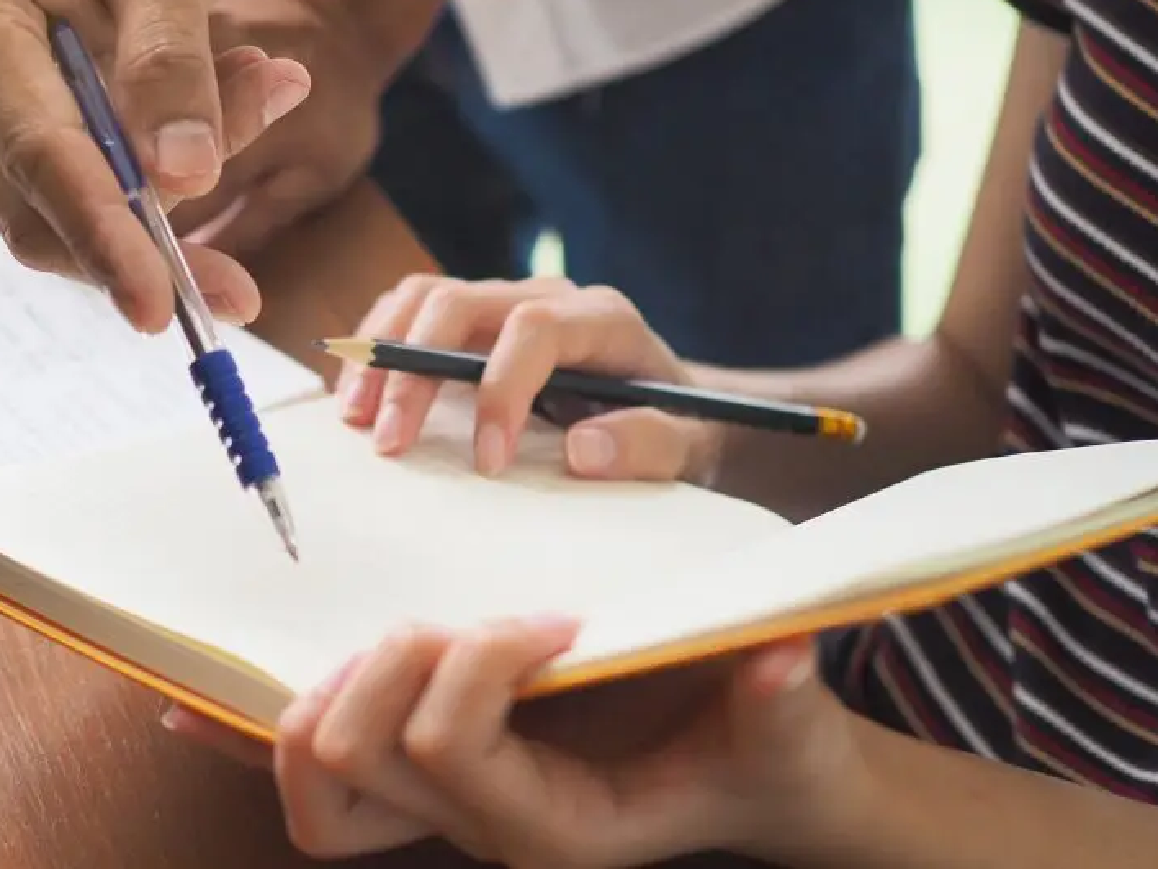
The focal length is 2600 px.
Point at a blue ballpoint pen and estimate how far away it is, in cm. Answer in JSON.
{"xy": [187, 297], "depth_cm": 57.2}
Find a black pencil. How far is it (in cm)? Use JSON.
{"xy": [612, 388], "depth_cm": 62.5}
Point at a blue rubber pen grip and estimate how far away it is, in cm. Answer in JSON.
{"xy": [234, 416], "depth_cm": 55.8}
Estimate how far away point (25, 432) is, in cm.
65.3
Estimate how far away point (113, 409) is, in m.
0.669
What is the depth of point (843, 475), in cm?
72.0
